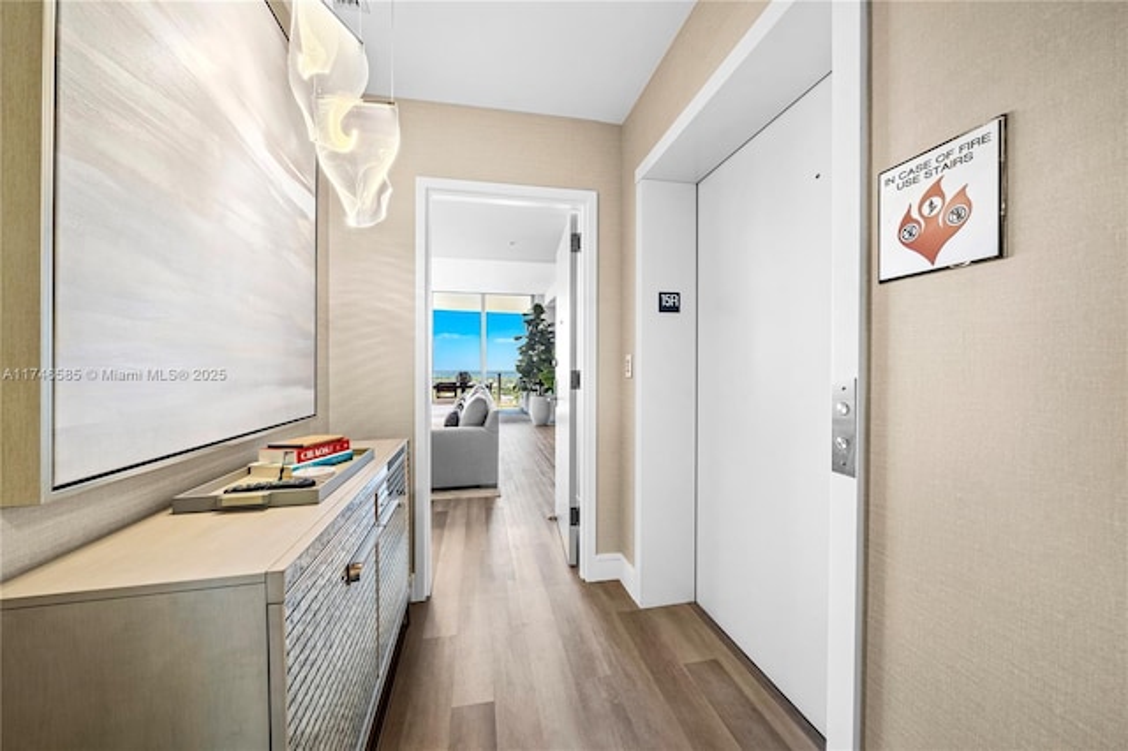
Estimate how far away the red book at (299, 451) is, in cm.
134.2
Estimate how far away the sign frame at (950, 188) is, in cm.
79.5
